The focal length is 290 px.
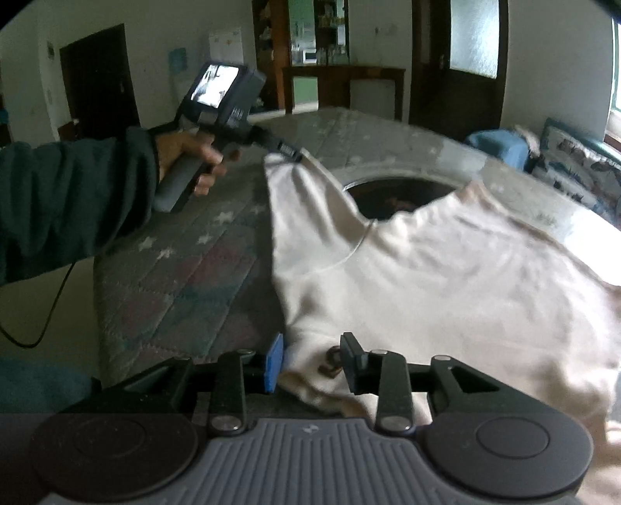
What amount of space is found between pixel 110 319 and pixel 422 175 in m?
0.453

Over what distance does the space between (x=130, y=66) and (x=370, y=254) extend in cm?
481.5

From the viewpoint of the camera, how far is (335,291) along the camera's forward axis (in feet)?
0.742

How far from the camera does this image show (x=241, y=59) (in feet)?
10.901

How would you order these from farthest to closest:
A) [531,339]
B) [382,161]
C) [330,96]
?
[330,96] > [382,161] > [531,339]

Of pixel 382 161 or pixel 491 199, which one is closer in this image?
pixel 491 199

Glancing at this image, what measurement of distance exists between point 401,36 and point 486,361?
8.970 feet

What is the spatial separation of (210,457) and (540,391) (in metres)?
0.208

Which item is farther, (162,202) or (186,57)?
(186,57)

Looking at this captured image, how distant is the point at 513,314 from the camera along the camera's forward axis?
19.5 centimetres

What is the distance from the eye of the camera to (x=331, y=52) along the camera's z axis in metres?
2.130

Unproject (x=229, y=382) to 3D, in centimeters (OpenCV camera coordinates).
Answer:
(-2.3, 3.2, 7.4)

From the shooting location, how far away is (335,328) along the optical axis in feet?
0.647

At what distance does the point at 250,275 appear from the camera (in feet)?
0.842

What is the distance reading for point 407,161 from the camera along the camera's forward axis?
451 mm

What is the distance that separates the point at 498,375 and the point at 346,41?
326.8 centimetres

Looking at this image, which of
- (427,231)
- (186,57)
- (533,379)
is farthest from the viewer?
(186,57)

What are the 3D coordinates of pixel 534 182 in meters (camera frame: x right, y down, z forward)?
(0.431, -0.166, 0.411)

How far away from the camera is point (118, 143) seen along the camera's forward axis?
245mm

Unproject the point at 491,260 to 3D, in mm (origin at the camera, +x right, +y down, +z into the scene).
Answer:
(182, -9, 248)

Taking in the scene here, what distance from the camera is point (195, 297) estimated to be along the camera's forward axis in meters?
0.238

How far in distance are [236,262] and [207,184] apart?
0.401ft

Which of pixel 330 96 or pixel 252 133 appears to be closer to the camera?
pixel 252 133
